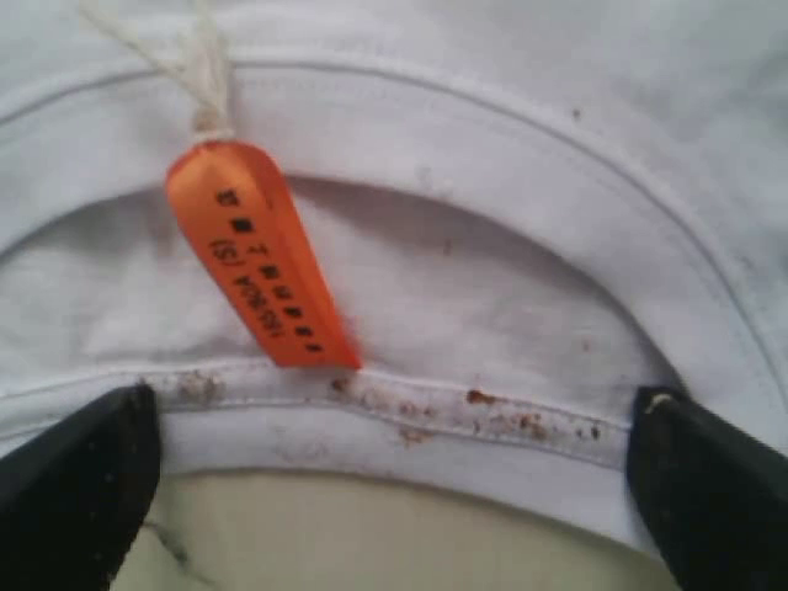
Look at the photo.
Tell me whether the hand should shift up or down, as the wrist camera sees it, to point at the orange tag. up
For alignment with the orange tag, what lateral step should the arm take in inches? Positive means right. -1.0
